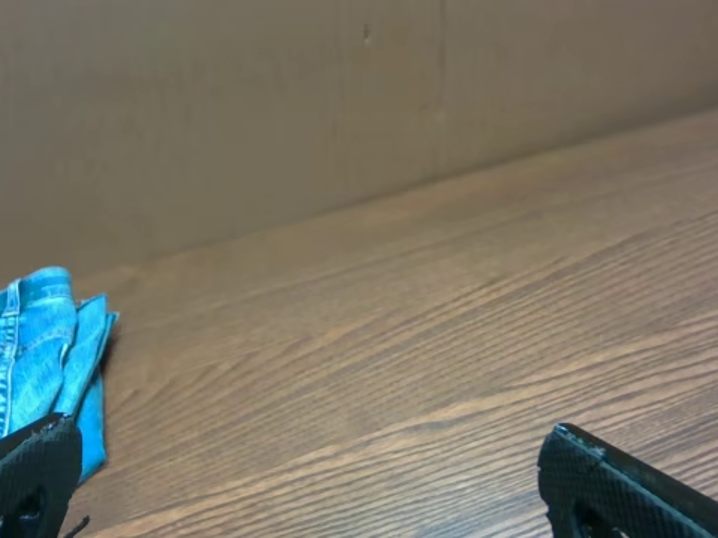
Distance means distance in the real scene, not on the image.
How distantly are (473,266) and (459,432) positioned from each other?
0.21 meters

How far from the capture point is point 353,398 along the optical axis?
34.5 cm

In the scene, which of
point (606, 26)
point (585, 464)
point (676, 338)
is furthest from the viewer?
point (606, 26)

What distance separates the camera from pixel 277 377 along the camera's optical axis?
37.3 cm

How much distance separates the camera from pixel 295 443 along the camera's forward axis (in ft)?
1.03

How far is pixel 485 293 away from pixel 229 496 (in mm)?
270

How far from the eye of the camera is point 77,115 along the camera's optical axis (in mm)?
477

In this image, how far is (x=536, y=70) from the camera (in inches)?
26.51

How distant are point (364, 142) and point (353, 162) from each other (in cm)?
2.8

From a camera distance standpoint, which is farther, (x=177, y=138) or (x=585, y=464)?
(x=177, y=138)

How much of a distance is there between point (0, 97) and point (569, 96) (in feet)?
2.32

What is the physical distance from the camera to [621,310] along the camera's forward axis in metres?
0.40

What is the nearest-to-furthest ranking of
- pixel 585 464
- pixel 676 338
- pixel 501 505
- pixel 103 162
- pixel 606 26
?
pixel 585 464 → pixel 501 505 → pixel 676 338 → pixel 103 162 → pixel 606 26

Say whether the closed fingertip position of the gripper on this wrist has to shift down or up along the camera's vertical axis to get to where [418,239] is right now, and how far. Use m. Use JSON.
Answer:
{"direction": "up", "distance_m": 0.066}

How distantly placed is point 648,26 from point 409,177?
397mm

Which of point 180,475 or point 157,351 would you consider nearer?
point 180,475

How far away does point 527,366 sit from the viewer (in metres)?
0.36

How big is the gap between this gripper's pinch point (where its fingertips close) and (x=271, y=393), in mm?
274

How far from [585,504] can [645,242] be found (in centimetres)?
46.7

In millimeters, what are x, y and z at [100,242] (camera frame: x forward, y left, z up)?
(554, 309, 31)

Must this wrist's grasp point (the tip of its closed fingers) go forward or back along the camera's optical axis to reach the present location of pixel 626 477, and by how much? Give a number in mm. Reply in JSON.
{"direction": "back", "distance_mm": 19}

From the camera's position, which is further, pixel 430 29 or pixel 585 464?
pixel 430 29

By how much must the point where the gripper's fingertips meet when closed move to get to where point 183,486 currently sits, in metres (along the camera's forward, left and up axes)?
(0.197, 0.100, -0.102)

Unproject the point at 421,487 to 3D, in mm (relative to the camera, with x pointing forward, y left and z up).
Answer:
(278, -34, -124)

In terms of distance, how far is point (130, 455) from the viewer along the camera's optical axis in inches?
12.48

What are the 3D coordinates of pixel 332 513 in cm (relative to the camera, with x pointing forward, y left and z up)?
(27.0, 1.5, -13.7)

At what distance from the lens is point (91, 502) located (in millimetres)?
287
